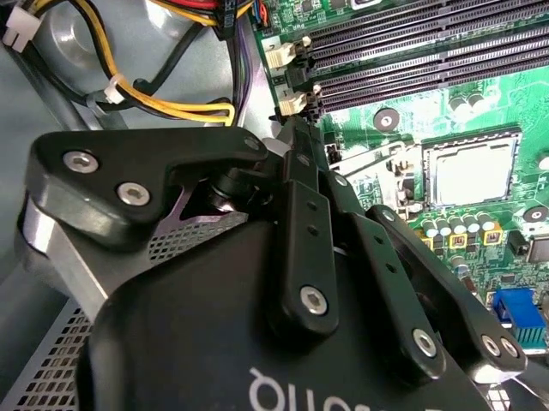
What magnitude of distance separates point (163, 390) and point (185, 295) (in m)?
0.018

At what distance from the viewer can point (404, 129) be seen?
0.537 feet

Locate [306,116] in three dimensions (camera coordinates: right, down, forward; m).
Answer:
(0.016, -0.040, 0.156)

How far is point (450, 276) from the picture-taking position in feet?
0.371

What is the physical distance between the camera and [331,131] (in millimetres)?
168

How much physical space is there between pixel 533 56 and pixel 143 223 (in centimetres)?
15.8

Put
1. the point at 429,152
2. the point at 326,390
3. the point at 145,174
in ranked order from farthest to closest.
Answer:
the point at 429,152 > the point at 145,174 > the point at 326,390

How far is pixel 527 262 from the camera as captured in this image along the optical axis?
212mm

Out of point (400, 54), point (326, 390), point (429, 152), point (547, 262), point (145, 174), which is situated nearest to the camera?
point (326, 390)

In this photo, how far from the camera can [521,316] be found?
0.701 ft

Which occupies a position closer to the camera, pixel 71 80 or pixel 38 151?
pixel 38 151

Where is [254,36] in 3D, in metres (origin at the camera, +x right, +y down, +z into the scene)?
(-0.008, -0.071, 0.143)

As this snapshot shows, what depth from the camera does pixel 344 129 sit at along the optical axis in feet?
0.547

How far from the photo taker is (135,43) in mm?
159

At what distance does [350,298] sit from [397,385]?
0.022 metres

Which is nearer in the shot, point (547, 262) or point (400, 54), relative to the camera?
point (400, 54)

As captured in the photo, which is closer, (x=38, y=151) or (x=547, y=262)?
(x=38, y=151)

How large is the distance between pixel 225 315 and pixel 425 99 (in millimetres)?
137

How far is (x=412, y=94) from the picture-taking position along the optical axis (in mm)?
153

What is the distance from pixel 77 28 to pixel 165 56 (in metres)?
0.043

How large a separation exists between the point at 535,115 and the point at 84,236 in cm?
18.5

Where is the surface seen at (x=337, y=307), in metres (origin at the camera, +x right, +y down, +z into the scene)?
(0.013, 0.021, 0.070)

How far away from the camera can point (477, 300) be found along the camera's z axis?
0.106 meters
